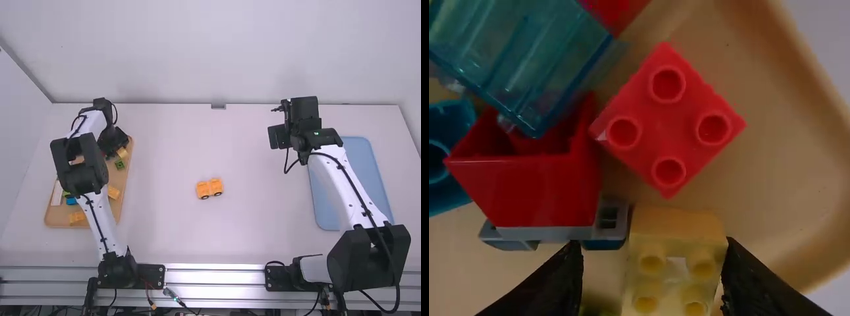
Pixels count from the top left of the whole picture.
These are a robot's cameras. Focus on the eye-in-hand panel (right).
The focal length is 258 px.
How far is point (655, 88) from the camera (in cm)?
6.8
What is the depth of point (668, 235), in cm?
8.4
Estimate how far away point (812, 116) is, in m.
0.09
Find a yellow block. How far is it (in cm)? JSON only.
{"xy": [677, 229], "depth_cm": 8.7}
